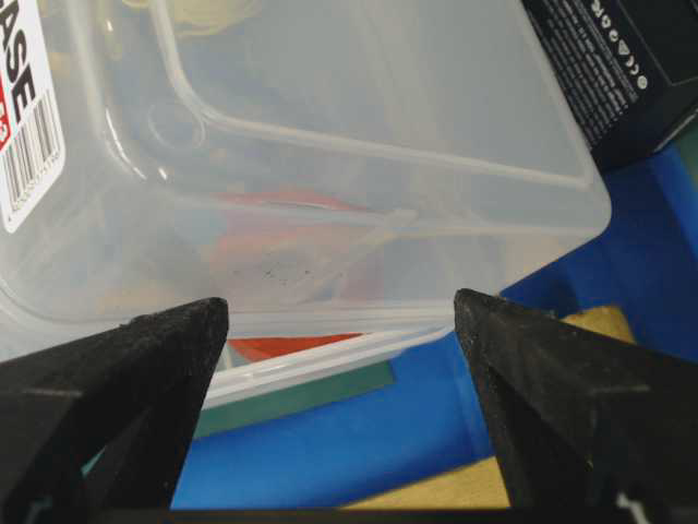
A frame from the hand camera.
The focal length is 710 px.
the black carton near <621, 66> z distance from camera:
294mm.
the spot at pixel <626, 32> camera range:
286mm.
the spot at pixel <624, 501>–the spot at pixel <630, 411> distance:
10mm.
measured depth of the spot at pixel <161, 412>:
127mm.
measured distance the black carton near <621, 66> to the spot at pixel <626, 32>:
14mm.
depth at the spot at pixel <156, 440>:
123mm.
